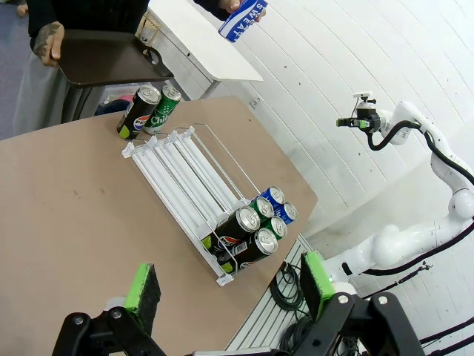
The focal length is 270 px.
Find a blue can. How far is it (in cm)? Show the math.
Location: (286, 211)
Endpoints: (280, 206), (294, 220)
Span in pixels = √((294 - 280)² + (220 - 206)²) = 20 px
True span ≈ 4.9 cm
Distance = focal length × true span / span in pixels = 270 × 4.9 / 20 = 66.2 cm
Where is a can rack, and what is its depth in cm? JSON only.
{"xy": [193, 185], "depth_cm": 67.0}
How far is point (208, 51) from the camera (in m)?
1.29
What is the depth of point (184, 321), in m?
0.46
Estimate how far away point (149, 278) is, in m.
0.13
